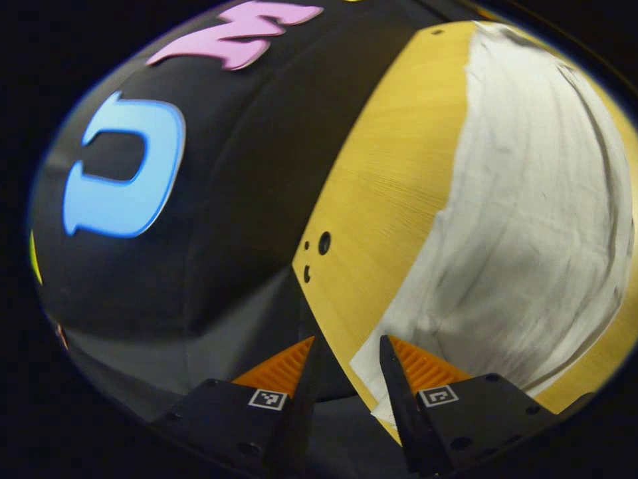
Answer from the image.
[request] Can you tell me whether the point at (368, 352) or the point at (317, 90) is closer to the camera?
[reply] The point at (368, 352)
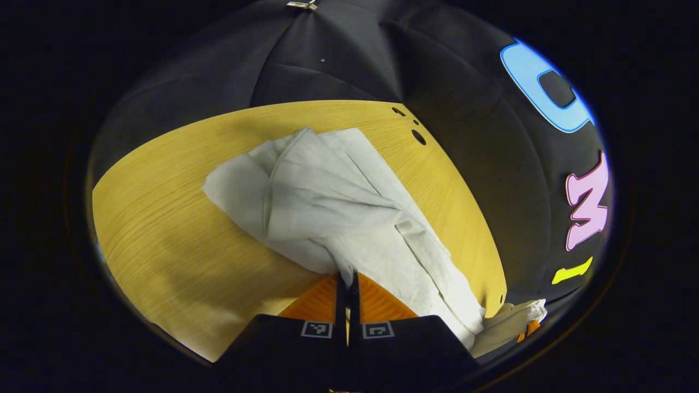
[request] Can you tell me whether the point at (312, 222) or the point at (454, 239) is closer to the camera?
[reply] The point at (312, 222)
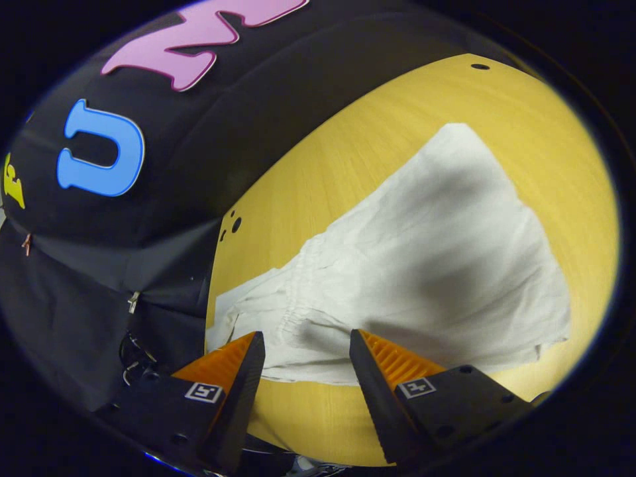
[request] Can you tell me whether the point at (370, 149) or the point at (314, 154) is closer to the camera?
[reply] The point at (370, 149)
